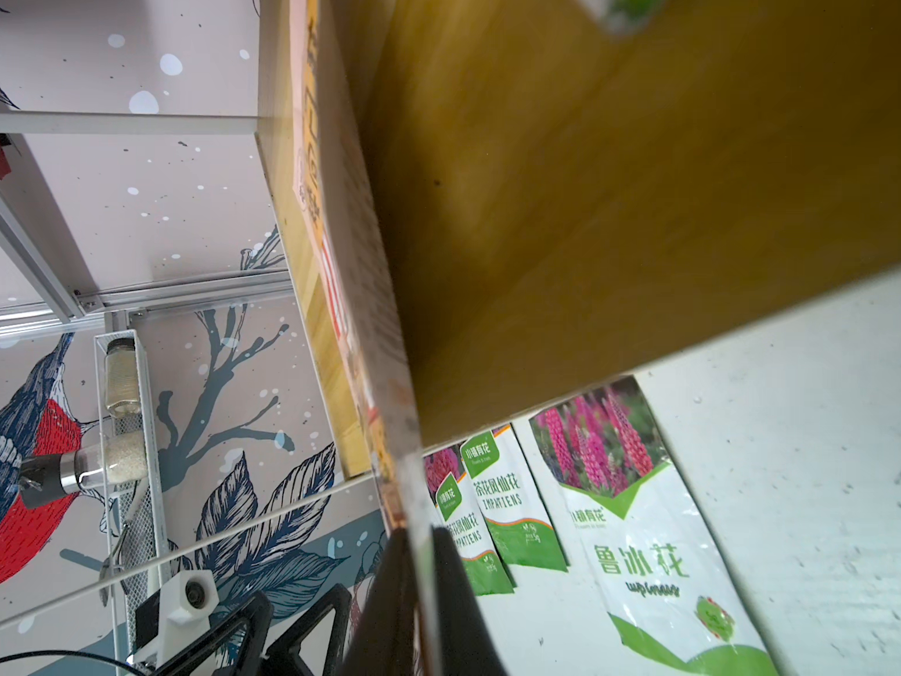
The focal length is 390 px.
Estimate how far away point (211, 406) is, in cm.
69.5
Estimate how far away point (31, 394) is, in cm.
61.5
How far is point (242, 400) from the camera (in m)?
0.715
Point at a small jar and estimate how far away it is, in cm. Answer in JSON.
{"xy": [122, 377], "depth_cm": 57.1}
